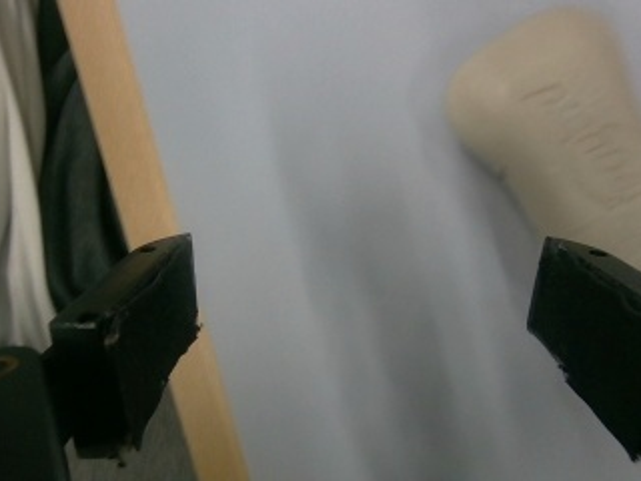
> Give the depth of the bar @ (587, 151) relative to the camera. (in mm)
116 mm
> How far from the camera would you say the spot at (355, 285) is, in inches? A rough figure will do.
6 in
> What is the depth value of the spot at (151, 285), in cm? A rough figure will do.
7 cm
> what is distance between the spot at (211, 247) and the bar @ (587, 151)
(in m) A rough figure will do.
0.13 m
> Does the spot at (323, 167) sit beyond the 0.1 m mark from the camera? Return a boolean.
true
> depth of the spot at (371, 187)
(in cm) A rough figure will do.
16 cm
